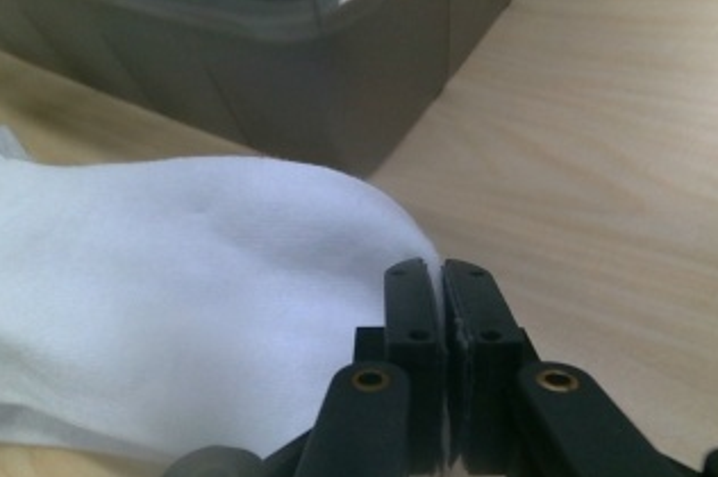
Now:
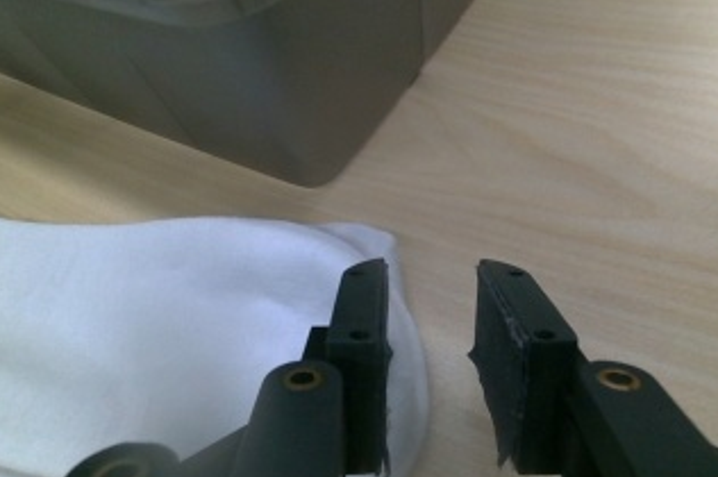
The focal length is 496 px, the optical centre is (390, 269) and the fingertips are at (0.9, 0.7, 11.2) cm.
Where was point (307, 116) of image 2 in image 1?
[354, 121]
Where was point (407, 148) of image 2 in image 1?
[432, 152]
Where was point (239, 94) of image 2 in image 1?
[302, 99]
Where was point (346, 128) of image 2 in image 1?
[382, 133]
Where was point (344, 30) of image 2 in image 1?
[389, 50]
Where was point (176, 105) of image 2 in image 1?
[238, 107]
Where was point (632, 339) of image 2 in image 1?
[626, 312]
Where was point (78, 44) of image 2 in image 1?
[158, 54]
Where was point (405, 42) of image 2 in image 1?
[436, 63]
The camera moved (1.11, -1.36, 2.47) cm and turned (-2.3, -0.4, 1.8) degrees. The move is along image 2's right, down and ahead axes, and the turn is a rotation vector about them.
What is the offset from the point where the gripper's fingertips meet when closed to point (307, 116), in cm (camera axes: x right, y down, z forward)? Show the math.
Match in image 1: (354, 121)
Lens distortion: small
With the camera's turn undone = (354, 121) rotated by (2.3, 0.4, -1.8) degrees = (352, 100)
Parallax in x = 352 - 307 = 45 px
Pixels from centre = 352 - 390 = -38 px
Depth = (focal length · move right - pixels from centre · move ahead) / parallax = (496 · 1.11 - (-38) · 2.47) / 45 = (550.56 - (-93.86)) / 45 = 644.42 / 45 = 14.3 cm
Right of the camera = (x - centre x) · depth / focal length = (307 - 390) · 14.3 / 496 = -2.4 cm
Down from the camera = (y - centre y) · depth / focal length = (116 - 269) · 14.3 / 496 = -4.4 cm
From the fingertips = (right, down, depth) - fingertips = (-2.4, -4.4, 14.3) - (0.9, 0.7, 11.2) = (-3.3, -5.1, 3.1) cm
Is that point where the fingertips would close? no
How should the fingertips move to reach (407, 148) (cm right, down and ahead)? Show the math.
Match in image 1: (432, 152)
Lens distortion: small
With the camera's turn undone = (432, 152) rotated by (2.3, 0.4, -1.8) degrees = (432, 129)
Parallax in x = 432 - 407 = 25 px
Pixels from centre = 432 - 390 = 42 px
Depth = (focal length · move right - pixels from centre · move ahead) / parallax = (496 · 1.11 - 42 · 2.47) / 25 = (550.56 - 103.74) / 25 = 446.82 / 25 = 17.9 cm
Right of the camera = (x - centre x) · depth / focal length = (407 - 390) · 17.9 / 496 = 0.6 cm
Down from the camera = (y - centre y) · depth / focal length = (148 - 269) · 17.9 / 496 = -4.4 cm
From the fingertips = (right, down, depth) - fingertips = (0.6, -4.4, 17.9) - (0.9, 0.7, 11.2) = (-0.3, -5.1, 6.7) cm
Is that point where the fingertips would close? no
